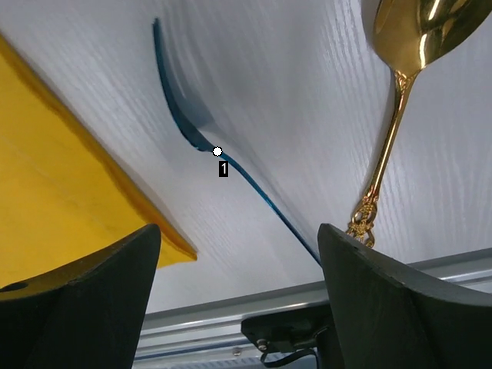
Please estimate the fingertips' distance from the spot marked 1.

1.5 in

